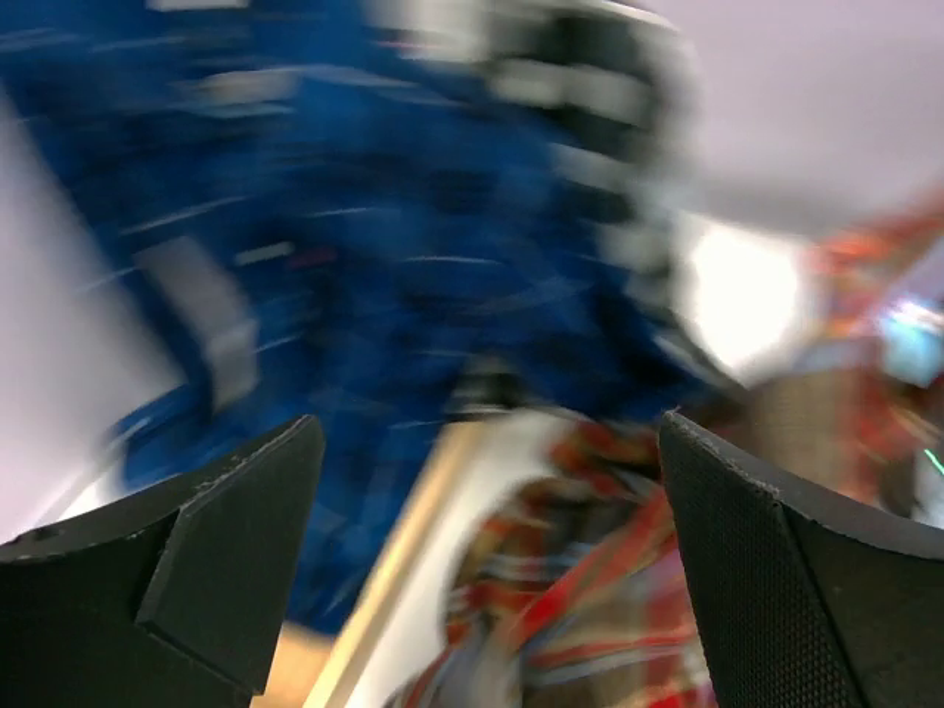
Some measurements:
For alignment with the fabric at (385, 213), is a rightward move of the end effector required? (Y/N) -> N
how far away is the fabric at (385, 213) from the camera in this shot
Give it in m. Tell me briefly. -> Somewhere near 0.407 m.
